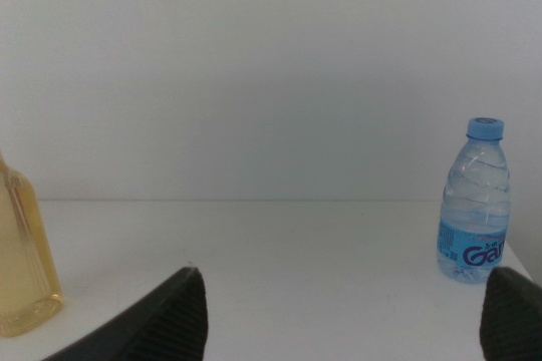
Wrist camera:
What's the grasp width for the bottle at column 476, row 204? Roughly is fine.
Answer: ~6 cm
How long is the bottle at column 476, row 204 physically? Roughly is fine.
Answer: ~16 cm
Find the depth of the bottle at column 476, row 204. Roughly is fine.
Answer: ~44 cm
